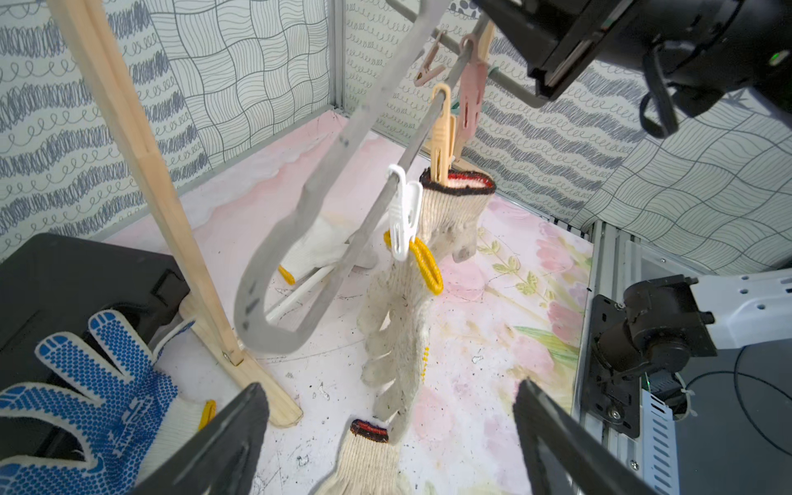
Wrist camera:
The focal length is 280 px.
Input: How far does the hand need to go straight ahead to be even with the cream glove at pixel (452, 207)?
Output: 15.8 cm from the fingertips.
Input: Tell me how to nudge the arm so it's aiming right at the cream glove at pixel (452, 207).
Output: Just 5.2 cm right and 0.6 cm up.
